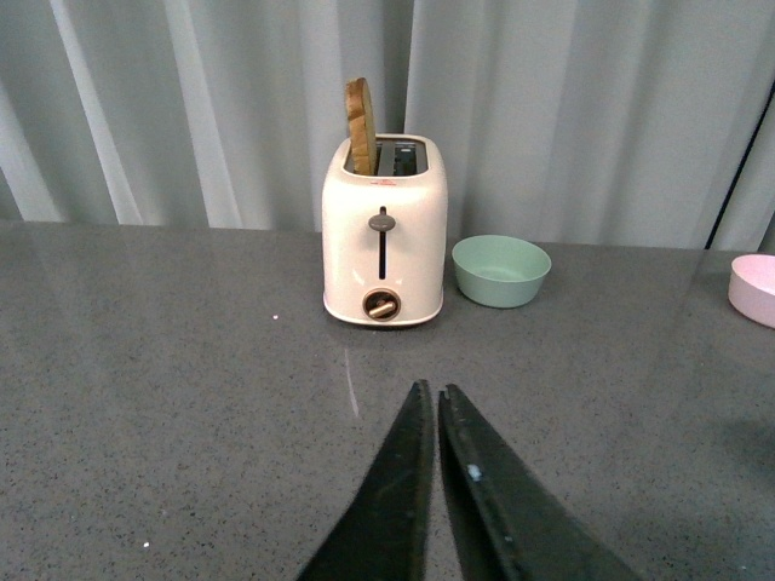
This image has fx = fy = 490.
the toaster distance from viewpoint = 43.9 cm.
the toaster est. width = 12.3 cm.
